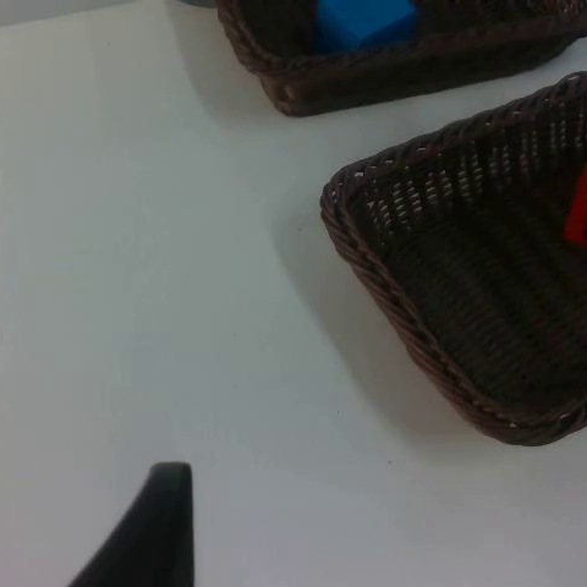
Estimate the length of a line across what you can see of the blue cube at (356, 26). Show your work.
Real size ≈ 6.9 cm
Edge pixels: (316, 26), (415, 26)
Size in pixels = 415 - 316 = 99 px
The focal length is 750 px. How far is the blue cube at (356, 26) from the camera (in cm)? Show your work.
Distance = focal length · real size / size in pixels = 750 · 6.9 / 99 = 52.3 cm
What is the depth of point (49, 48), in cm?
60.7
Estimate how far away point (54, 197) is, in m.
0.528
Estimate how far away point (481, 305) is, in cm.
46.0
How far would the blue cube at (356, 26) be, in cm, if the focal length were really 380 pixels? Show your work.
Distance = focal length · real size / size in pixels = 380 · 6.9 / 99 = 26.5 cm
